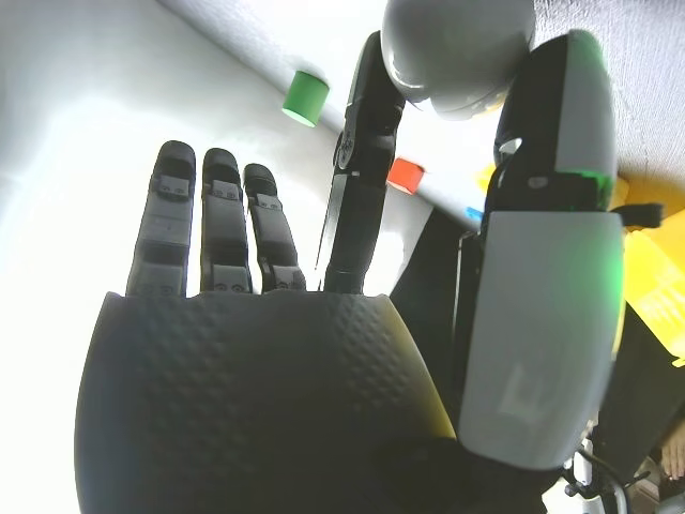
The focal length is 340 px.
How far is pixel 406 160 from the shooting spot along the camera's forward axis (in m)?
0.424
